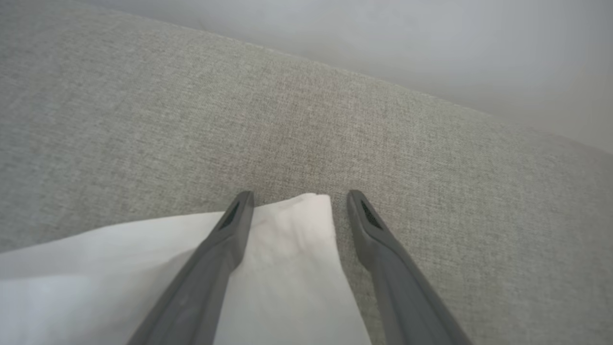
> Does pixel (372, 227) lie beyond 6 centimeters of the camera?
yes
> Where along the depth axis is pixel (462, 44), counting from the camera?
23.9 centimeters
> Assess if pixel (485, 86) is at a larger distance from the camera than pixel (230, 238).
yes
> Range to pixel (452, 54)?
24.8 centimeters
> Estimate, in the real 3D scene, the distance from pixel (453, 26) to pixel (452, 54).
2.8 centimeters
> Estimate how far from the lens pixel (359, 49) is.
26.4 centimeters
